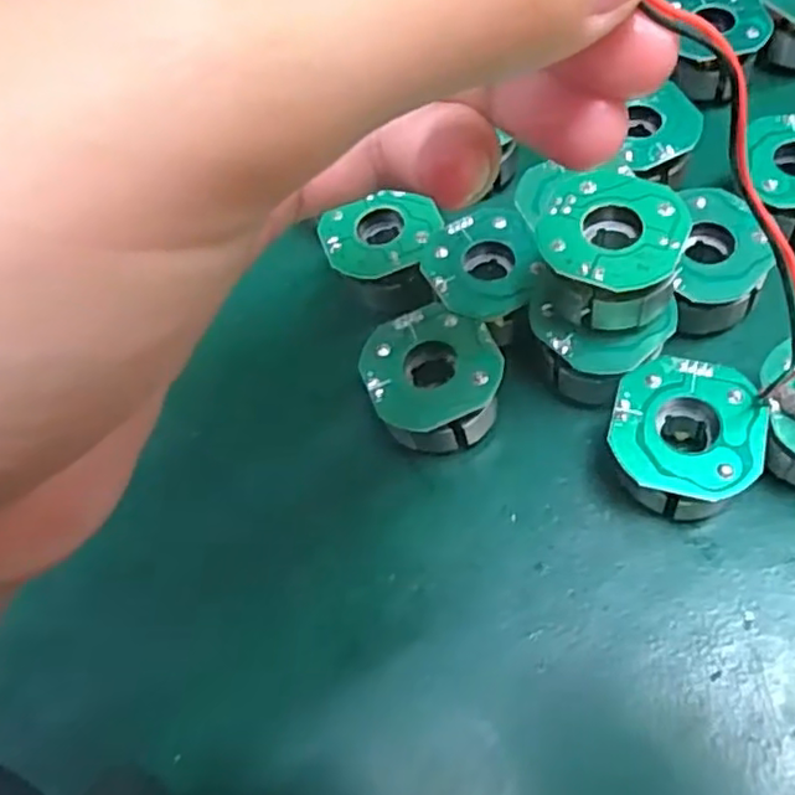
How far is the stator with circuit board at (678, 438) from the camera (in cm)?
16.0
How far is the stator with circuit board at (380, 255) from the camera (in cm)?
19.5
